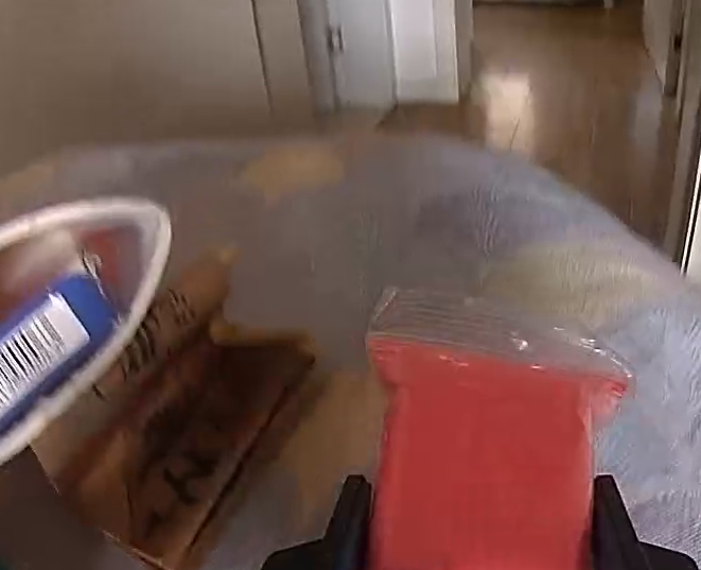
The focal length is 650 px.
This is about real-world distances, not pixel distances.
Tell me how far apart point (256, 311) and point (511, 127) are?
206.4cm

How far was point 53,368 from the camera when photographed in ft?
0.39

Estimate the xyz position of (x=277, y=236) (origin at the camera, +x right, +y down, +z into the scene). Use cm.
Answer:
(-2.7, -1.8, 24.3)

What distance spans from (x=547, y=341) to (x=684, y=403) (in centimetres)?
5.5

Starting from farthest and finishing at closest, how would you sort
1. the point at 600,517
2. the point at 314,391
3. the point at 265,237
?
the point at 265,237 > the point at 314,391 > the point at 600,517

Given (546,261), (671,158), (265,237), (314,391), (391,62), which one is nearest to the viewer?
(314,391)

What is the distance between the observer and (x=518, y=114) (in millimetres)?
2215

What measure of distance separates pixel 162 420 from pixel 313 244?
0.290 ft

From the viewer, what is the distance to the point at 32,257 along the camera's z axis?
14.7 centimetres

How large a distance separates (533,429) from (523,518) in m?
0.02

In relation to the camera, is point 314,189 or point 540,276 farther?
point 314,189

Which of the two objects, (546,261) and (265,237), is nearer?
(546,261)

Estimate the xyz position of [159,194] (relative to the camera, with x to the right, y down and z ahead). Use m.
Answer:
(-0.089, -0.042, 0.293)

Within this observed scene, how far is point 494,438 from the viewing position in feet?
0.35

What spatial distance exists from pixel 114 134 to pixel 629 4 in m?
3.23

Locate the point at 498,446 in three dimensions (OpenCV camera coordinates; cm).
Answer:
(2.5, 2.7, 10.7)

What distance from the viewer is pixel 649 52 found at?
260.2 cm

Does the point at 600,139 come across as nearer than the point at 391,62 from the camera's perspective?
Yes

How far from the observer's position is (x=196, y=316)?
0.18 metres

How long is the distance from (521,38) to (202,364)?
10.117 feet

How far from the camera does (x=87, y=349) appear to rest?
4.89 inches

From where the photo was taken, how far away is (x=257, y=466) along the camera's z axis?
0.17 meters

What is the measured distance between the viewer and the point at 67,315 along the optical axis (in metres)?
0.12
